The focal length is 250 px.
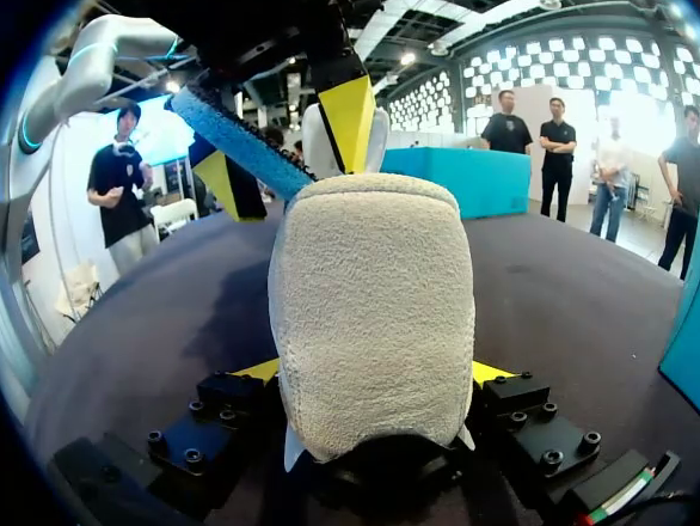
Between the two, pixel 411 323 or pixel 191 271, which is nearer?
pixel 411 323

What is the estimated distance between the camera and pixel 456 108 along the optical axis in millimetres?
4703

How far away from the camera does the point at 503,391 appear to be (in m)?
0.064

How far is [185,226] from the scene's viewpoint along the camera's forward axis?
2.439 feet

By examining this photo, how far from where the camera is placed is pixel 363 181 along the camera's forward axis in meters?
0.068

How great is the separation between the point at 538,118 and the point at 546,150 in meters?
2.232

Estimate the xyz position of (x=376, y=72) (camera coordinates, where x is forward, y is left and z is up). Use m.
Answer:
(5.388, -0.583, 5.197)

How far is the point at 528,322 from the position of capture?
0.166 metres

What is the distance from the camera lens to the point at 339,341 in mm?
60

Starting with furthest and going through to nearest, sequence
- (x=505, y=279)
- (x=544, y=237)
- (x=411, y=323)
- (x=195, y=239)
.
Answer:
(x=195, y=239) > (x=544, y=237) > (x=505, y=279) > (x=411, y=323)

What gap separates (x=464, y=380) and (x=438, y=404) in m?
0.010

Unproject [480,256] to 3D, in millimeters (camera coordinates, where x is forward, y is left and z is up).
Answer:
(291, -167, 9)

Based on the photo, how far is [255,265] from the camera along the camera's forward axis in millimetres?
333

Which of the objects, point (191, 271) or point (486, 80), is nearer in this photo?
point (191, 271)

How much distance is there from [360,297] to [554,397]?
0.145m

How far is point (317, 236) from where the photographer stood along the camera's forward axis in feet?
0.210

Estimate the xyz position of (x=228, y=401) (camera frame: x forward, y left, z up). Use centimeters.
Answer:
(6.8, 4.2, -4.5)

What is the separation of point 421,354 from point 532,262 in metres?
0.292

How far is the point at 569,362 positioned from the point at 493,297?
10.1 cm

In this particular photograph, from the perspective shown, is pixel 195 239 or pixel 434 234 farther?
pixel 195 239

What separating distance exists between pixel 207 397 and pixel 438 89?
6.788 metres

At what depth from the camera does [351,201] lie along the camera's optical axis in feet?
0.213

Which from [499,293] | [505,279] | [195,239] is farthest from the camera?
[195,239]
